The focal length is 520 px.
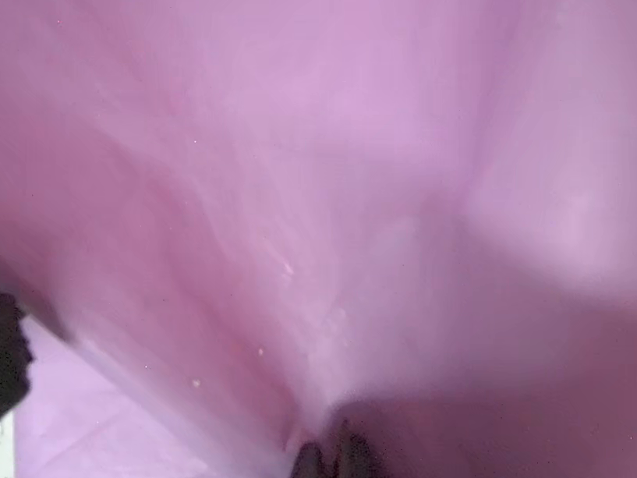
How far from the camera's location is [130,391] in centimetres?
12.3

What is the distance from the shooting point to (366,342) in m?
0.100

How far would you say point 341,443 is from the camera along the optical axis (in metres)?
0.095

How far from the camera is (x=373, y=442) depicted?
10.2 cm

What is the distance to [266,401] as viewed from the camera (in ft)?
0.360

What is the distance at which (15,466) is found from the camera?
143mm

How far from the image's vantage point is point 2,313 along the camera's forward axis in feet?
0.268

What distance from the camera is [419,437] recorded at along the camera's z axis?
0.325ft
